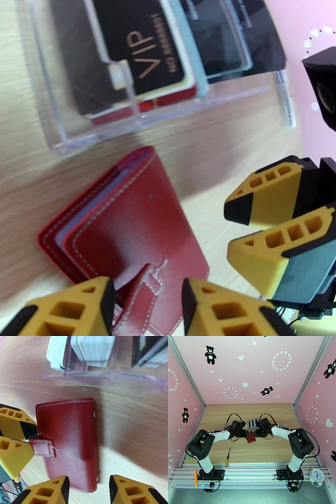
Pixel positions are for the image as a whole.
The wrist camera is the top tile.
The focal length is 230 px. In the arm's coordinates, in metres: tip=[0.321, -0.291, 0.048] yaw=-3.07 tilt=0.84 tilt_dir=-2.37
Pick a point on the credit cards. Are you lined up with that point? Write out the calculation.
Credit cards: at (143, 50)
Going straight down, the gripper lands at: (129, 275)
Error right in the image: about -0.011 m, ignoring height (the point only appears right of the landing spot because of the viewpoint)
Error up in the image: about 0.095 m
Image right, in the arm's axes = (cos(yaw), sin(yaw)) = (cos(-3.07), sin(-3.07)) = (-0.997, -0.072)
Image up, in the arm's axes = (-sin(yaw), cos(yaw)) = (0.072, -0.997)
Move = error right * image right + error up * image up = -0.011 * (-0.997, -0.072) + 0.095 * (0.072, -0.997) = (0.018, -0.094) m
New position = tip + move = (0.321, -0.291) + (0.018, -0.094) = (0.339, -0.385) m
Distance to move = sqrt(0.018^2 + (-0.094)^2) = 0.096 m
Lined up (within 0.02 m)? 0.096 >= 0.02, so no
